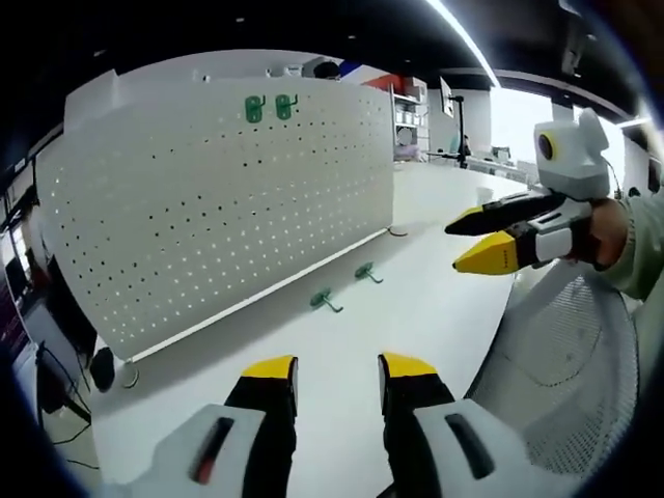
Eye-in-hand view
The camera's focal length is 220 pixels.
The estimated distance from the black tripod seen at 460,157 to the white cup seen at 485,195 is 152 centimetres.
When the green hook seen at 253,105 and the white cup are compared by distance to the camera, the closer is the green hook.
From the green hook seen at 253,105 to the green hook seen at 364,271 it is 35 centimetres.
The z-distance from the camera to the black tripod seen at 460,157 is 181 centimetres.
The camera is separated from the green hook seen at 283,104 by 28 centimetres.
